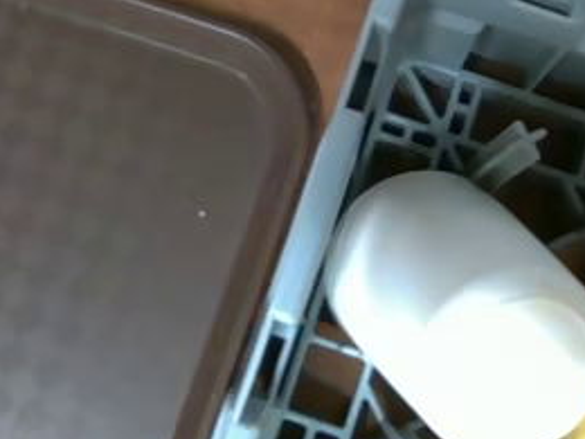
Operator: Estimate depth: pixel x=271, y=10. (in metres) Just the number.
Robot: 0.326
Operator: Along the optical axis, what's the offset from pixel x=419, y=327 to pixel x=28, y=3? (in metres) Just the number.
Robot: 0.127
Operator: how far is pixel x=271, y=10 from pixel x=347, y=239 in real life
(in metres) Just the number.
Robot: 0.135
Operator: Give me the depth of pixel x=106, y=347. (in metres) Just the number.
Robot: 0.305
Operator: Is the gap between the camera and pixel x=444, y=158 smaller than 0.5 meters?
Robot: Yep
